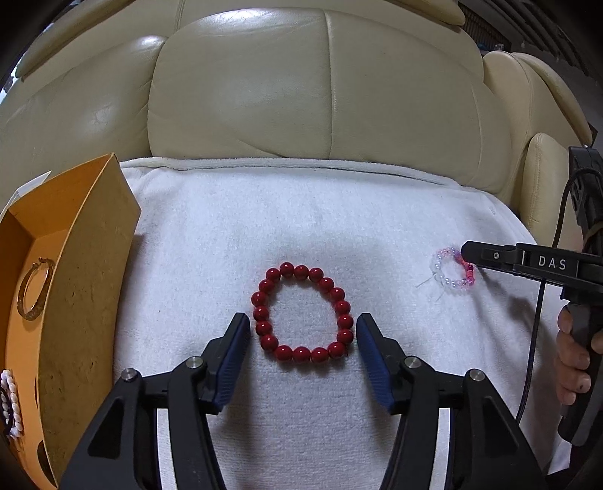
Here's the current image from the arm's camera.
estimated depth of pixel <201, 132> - 22.7cm
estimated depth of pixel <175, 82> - 20.2cm
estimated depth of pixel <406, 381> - 6.7cm
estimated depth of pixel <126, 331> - 11.0cm
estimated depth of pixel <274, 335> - 12.4cm
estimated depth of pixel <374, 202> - 21.7cm
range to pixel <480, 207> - 26.2cm
